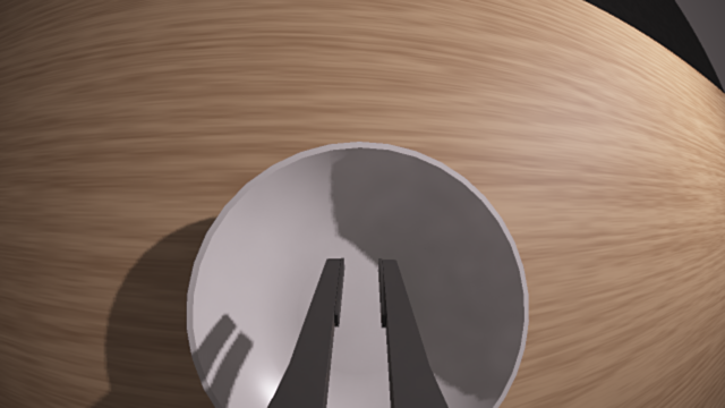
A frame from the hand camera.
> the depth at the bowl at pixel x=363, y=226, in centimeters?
17.9 centimeters
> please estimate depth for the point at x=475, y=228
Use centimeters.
16.8 centimeters
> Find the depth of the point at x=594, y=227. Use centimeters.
21.7 centimeters
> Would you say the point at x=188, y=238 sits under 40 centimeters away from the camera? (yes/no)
Yes
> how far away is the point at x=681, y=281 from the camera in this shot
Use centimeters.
22.9 centimeters
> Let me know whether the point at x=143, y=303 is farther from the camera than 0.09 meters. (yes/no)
Yes
